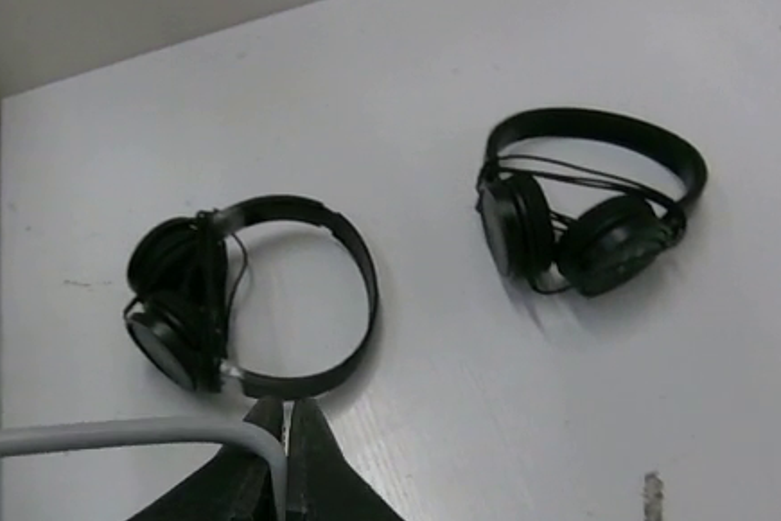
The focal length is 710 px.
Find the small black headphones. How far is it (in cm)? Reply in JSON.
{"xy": [605, 247], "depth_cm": 42.4}
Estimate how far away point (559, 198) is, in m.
0.515
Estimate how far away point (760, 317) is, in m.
0.445
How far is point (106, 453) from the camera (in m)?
0.467
